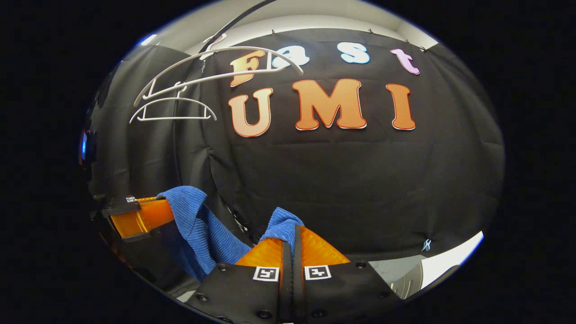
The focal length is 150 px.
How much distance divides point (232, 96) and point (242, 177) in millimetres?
621

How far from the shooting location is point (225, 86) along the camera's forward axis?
802 mm

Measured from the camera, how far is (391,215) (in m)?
0.760

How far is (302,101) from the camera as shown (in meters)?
0.712

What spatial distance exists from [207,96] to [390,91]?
1236mm

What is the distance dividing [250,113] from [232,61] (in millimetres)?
551

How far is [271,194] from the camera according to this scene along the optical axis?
917 millimetres

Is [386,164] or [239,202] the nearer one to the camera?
[386,164]

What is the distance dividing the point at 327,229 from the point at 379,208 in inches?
15.44

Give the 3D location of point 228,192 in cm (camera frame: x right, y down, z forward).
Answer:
(-47.8, 24.1, 104.5)

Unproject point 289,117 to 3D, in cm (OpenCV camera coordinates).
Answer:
(-0.3, -29.4, 75.5)

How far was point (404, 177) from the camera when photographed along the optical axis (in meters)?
0.677

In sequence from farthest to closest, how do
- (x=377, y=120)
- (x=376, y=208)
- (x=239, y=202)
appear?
(x=239, y=202), (x=376, y=208), (x=377, y=120)

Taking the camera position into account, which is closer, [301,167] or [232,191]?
[301,167]

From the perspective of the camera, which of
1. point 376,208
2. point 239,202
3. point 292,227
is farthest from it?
point 239,202

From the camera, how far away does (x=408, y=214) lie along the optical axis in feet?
2.364

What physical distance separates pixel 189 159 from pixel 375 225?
55.33 inches

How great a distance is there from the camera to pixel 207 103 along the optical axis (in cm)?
87.9

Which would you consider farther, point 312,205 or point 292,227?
point 312,205

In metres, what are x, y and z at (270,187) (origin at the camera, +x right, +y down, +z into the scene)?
(-0.123, 0.164, 0.904)

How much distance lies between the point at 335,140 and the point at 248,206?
2.676 ft

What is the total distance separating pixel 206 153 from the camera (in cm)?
95.0

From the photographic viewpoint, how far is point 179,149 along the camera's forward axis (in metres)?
0.748
